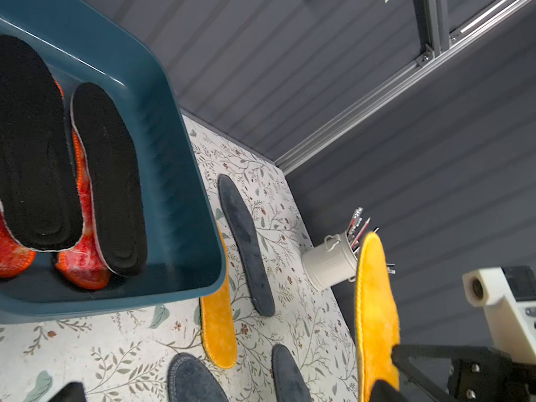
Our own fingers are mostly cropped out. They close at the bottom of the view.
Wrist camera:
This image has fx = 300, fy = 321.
What's the vertical misalignment between the gripper heading and the black insole at x=18, y=94, seen in the wrist cam? No need to be exact.
6 centimeters up

Which way is the black insole at x=18, y=94, left or right of the gripper jaws?
left

How far does the TCP still need to travel forward to reach the level of the black insole at x=18, y=94? No need to be exact.
24 centimeters

